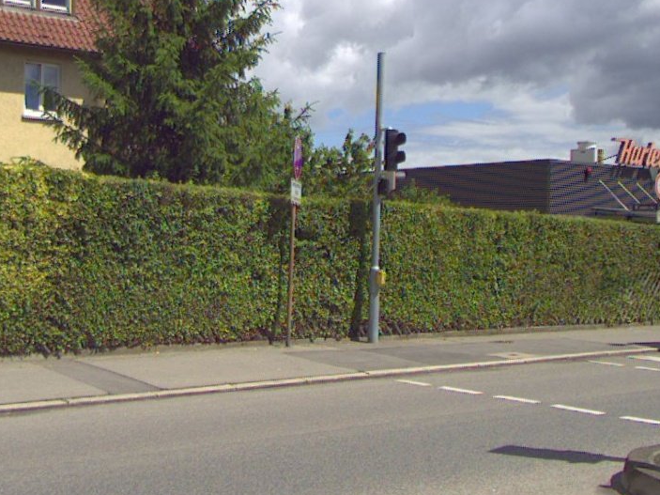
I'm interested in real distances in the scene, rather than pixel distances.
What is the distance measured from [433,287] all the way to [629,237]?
577cm

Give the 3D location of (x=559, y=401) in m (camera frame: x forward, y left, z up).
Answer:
(9.40, -2.16, -1.43)

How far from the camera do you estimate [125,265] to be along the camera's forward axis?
11.4 metres

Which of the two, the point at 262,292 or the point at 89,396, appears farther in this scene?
the point at 262,292

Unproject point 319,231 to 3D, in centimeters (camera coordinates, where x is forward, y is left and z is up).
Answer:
(1385, 18, 23)

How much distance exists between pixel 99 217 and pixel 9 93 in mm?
14005

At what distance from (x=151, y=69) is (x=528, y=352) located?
7.30 m

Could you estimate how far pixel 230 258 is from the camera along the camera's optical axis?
500 inches

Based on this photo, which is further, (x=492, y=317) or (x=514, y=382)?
(x=492, y=317)

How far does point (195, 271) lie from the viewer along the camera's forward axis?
483 inches

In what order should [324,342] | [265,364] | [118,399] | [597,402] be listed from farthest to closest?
[324,342] > [265,364] > [597,402] > [118,399]

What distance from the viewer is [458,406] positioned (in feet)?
29.3

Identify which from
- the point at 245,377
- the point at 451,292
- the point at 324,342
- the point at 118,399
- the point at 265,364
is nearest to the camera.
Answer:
the point at 118,399

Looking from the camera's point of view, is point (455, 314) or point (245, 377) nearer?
point (245, 377)

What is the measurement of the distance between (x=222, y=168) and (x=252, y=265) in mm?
3201

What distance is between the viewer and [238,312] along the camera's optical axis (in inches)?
506

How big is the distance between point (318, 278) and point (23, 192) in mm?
4936

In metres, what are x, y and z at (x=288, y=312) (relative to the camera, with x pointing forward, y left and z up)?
(13.54, 0.62, -0.91)

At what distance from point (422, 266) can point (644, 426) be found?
752cm

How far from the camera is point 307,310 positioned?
13776 millimetres

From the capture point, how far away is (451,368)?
38.4 ft

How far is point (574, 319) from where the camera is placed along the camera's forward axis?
1845cm

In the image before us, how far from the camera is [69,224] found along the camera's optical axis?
35.7 ft
